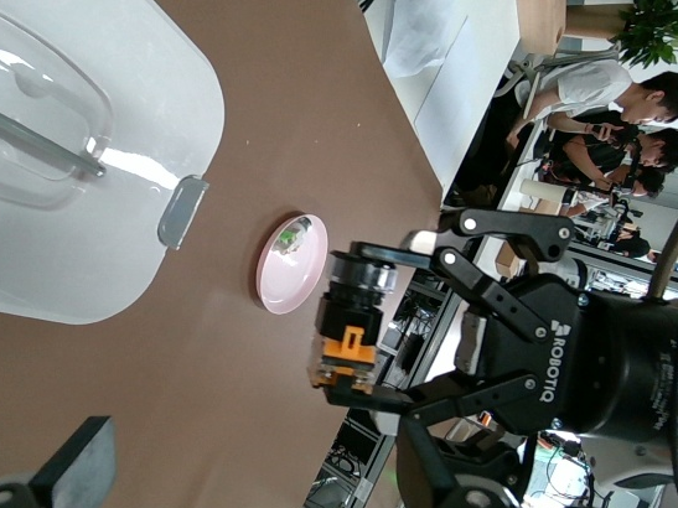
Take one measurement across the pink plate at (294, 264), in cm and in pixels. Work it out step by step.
Real size ≈ 18.0 cm
Edges: (274, 314), (307, 215)
Size in the image = √((307 - 274)² + (314 - 215)²) = 104 px
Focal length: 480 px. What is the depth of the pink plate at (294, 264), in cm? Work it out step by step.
Distance from the camera = focal length × real size / size in the image = 480 × 18.0 / 104 = 83.1 cm
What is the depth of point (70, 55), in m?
0.30
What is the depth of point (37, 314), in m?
0.34
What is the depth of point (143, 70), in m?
0.34
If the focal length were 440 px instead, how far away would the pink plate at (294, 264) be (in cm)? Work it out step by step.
Distance from the camera = focal length × real size / size in the image = 440 × 18.0 / 104 = 76.2 cm
